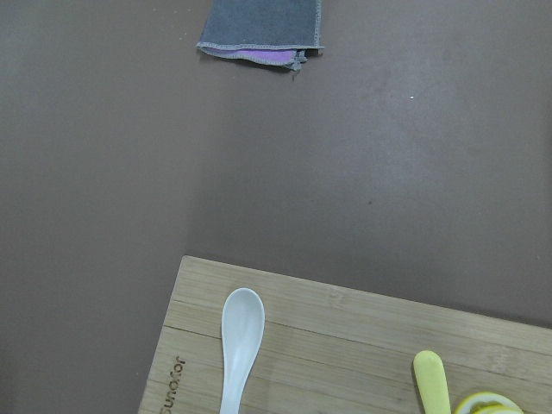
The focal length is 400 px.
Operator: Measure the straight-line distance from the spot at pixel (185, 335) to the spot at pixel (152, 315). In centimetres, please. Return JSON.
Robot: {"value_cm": 4}
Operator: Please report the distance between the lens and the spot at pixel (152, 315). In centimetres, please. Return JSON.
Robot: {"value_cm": 37}
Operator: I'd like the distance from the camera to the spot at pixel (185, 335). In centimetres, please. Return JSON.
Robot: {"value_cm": 34}
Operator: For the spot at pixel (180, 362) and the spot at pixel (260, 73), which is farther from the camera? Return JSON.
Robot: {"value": "spot at pixel (260, 73)"}
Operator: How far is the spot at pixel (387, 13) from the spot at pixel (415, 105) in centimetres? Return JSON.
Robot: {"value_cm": 12}
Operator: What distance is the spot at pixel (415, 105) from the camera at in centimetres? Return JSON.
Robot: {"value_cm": 41}
